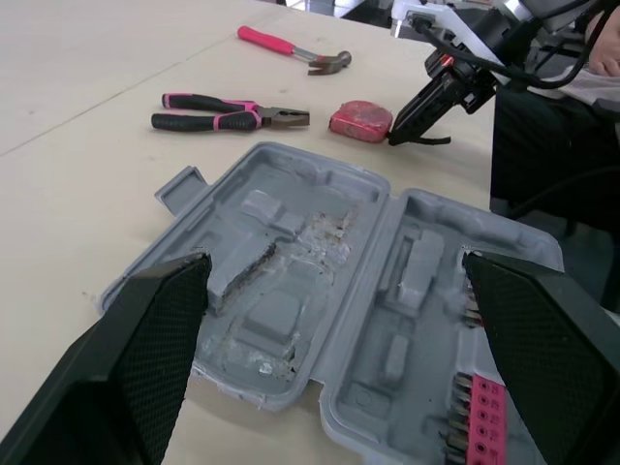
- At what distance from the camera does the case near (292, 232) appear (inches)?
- 10.5 in
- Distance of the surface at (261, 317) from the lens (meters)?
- 0.218 m
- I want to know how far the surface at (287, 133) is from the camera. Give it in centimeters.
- 38.6 cm
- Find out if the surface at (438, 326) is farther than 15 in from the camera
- no
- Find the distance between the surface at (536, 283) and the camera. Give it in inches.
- 2.8 in
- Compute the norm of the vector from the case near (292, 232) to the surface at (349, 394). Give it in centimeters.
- 11.8 cm
